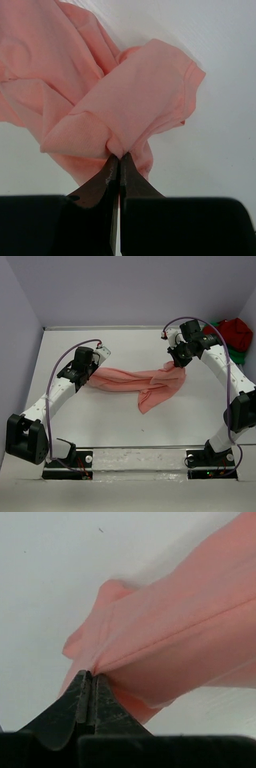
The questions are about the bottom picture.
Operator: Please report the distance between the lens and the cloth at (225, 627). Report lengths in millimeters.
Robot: The depth is 145 mm.
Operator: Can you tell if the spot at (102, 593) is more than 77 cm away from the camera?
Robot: No
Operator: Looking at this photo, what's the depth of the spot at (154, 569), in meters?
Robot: It's about 0.287 m away.
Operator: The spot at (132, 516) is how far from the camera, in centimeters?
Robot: Approximately 29.0 cm.
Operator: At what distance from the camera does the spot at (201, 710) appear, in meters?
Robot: It's roughly 0.285 m from the lens.
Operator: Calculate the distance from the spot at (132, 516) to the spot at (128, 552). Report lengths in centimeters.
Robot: Just about 3.2 cm.
